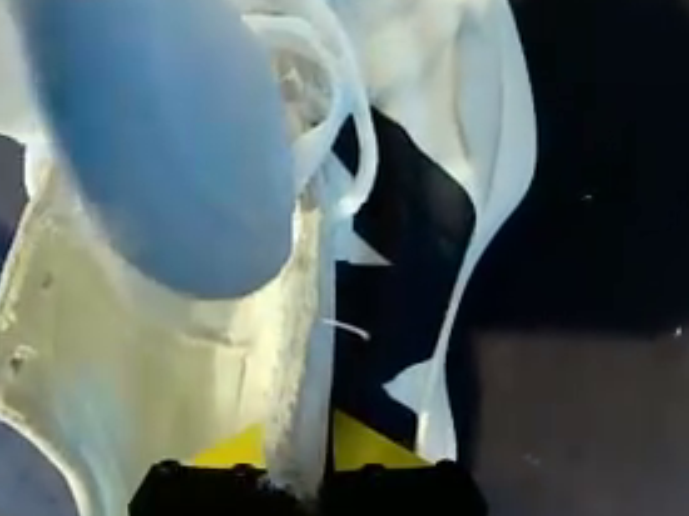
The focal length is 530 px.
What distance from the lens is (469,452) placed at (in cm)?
19.9

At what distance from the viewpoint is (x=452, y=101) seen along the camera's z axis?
0.150 m

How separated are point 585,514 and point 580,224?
12.8cm

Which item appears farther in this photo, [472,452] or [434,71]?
[472,452]

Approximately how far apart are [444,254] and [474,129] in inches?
1.81

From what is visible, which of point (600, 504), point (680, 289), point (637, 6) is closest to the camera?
point (637, 6)

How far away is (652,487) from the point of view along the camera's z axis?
6.96 inches

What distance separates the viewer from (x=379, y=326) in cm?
19.4

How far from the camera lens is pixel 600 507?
18.7 cm

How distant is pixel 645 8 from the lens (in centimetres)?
13.1

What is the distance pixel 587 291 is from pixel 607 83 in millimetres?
68

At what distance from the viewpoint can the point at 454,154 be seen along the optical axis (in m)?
0.159

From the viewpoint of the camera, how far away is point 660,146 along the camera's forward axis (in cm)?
14.3

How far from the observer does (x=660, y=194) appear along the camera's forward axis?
0.484 ft

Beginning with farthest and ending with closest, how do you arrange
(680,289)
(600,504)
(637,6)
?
(600,504) → (680,289) → (637,6)

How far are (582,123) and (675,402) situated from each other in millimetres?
109

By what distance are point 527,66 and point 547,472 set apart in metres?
0.153

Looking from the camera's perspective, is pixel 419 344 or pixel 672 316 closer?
pixel 672 316

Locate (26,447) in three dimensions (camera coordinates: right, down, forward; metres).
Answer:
(-0.235, 0.148, 0.327)

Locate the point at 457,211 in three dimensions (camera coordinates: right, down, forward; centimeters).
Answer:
(3.7, -1.5, 17.2)

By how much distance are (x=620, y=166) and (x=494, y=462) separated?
4.83 inches

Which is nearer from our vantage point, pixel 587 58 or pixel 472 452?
pixel 587 58

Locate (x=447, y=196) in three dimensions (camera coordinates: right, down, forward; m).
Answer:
(0.034, -0.020, 0.171)
